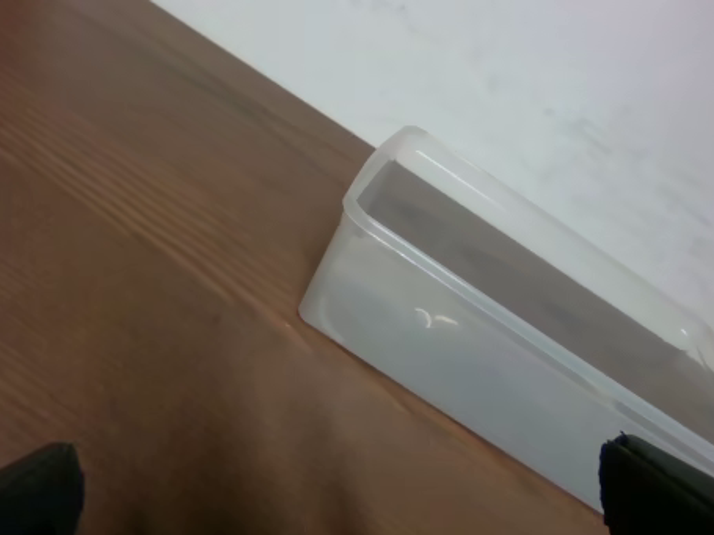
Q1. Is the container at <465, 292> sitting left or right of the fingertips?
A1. Right.

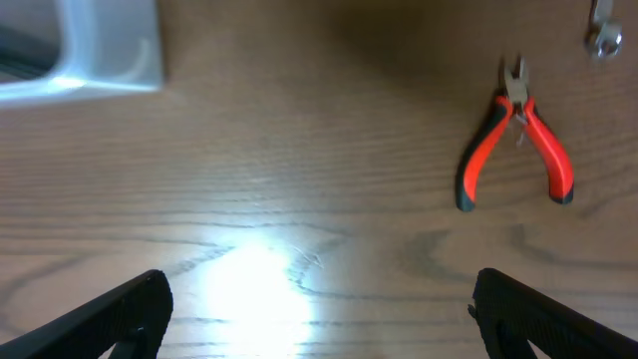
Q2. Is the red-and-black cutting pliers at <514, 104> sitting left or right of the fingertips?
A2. Right.

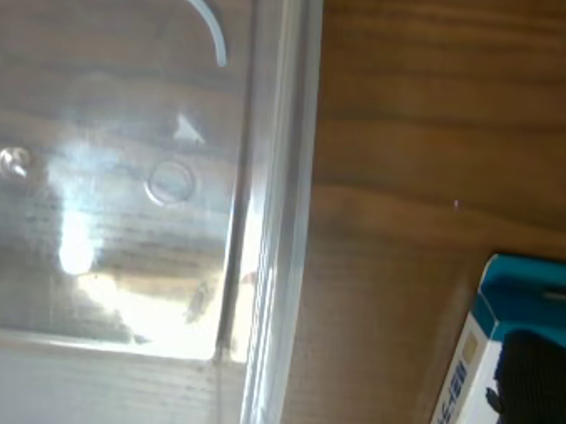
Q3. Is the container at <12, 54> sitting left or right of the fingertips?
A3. Left.

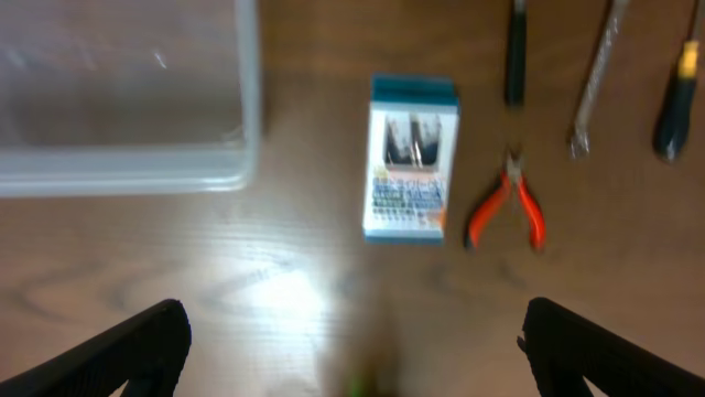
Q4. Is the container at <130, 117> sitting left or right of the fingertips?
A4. Left.

